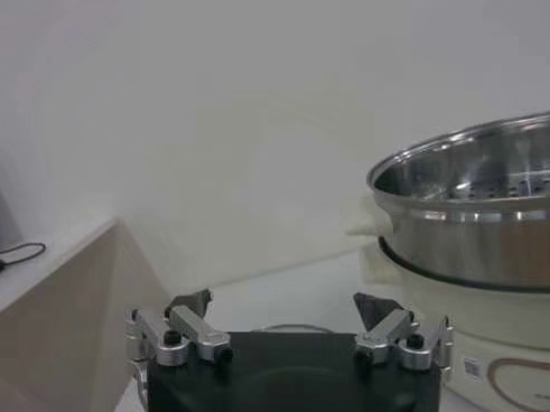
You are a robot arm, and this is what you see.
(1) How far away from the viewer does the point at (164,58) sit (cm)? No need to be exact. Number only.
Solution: 70
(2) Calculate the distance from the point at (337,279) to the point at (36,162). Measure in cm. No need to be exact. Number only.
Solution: 66
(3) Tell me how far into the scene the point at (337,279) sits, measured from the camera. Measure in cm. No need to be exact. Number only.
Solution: 67
